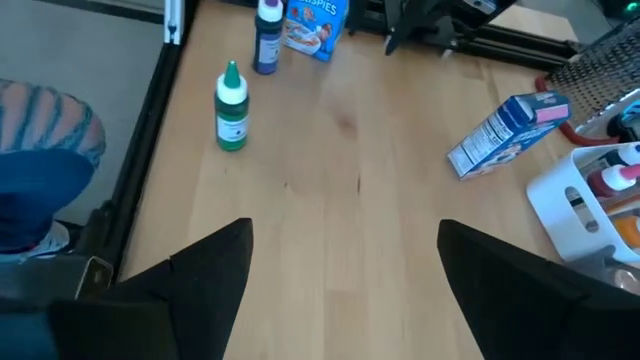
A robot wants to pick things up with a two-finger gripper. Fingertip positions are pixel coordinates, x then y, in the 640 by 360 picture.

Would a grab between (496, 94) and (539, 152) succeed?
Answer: Yes

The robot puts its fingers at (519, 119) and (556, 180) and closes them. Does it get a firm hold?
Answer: No

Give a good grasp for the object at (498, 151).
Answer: [[501, 100], [536, 145]]

